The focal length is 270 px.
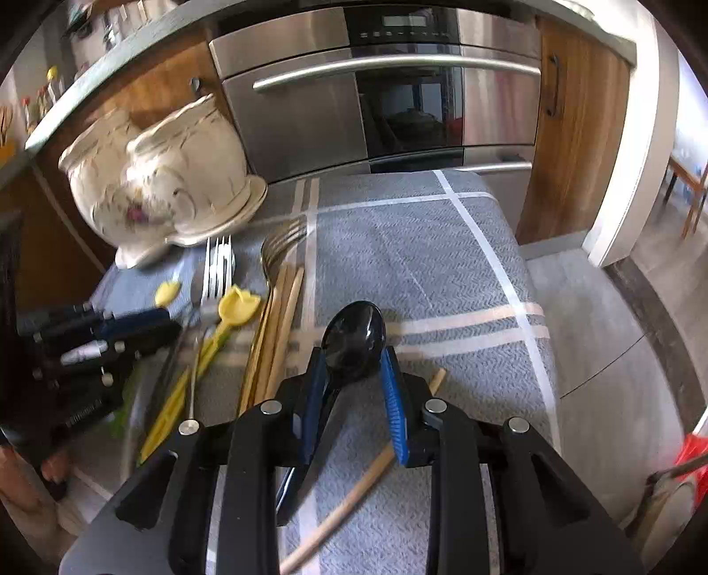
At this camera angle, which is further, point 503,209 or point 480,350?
point 503,209

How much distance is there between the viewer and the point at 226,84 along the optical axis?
0.968ft

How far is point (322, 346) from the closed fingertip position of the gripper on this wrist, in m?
0.02

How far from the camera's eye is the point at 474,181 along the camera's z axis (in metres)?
0.22

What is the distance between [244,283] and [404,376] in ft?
0.43

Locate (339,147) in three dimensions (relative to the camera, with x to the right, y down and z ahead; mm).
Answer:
(-19, -245, 422)

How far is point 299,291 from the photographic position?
16.8cm

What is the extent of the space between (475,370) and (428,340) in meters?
0.03

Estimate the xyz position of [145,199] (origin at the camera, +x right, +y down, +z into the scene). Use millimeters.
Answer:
(-159, -71, 159)

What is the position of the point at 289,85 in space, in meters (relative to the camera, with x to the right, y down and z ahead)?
(-0.094, -0.313, 0.323)

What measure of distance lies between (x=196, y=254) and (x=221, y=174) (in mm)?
81

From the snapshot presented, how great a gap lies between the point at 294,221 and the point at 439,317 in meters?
0.14

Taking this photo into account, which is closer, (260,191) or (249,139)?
(260,191)

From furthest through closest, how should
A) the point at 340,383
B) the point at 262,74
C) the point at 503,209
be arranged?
the point at 503,209 > the point at 262,74 > the point at 340,383

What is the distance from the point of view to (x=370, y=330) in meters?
0.13

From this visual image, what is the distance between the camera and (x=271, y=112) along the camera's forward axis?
351mm

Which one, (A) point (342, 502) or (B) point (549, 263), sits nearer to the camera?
(A) point (342, 502)

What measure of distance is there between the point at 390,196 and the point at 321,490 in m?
0.21

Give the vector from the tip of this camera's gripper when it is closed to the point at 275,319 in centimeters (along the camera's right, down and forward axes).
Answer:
(-4.5, -2.0, 2.6)

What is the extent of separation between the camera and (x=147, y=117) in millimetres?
285

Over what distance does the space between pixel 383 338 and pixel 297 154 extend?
400mm

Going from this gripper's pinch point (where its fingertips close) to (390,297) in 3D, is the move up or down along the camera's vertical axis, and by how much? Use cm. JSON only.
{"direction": "up", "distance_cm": 3.3}

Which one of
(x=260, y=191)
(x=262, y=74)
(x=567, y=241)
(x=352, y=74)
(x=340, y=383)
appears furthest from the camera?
(x=567, y=241)

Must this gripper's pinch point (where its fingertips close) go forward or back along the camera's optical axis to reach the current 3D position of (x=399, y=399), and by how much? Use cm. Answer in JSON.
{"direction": "back", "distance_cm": 4.6}

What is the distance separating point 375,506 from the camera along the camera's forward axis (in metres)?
0.09

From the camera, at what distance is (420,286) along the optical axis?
0.506ft

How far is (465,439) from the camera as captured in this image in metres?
0.06
